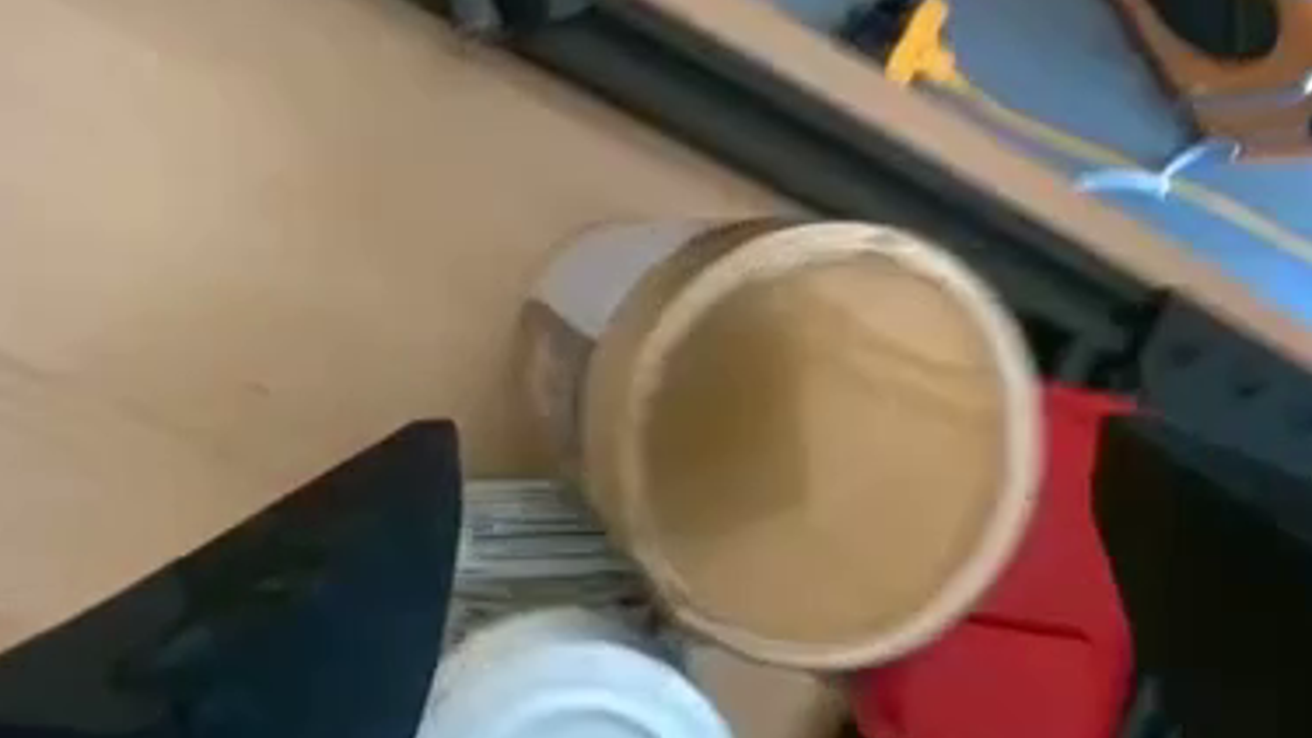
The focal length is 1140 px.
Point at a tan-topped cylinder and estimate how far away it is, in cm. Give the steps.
Pixel: (781, 372)
Endpoints: (785, 222), (785, 662)
Apparent size = 662 - 222 = 440 px
Actual size ≈ 5.6 cm
Depth = focal length · actual size / apparent size = 1140 · 5.6 / 440 = 14.5 cm
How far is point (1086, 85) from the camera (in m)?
1.244
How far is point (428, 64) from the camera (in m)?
0.237
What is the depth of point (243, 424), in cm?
23.2
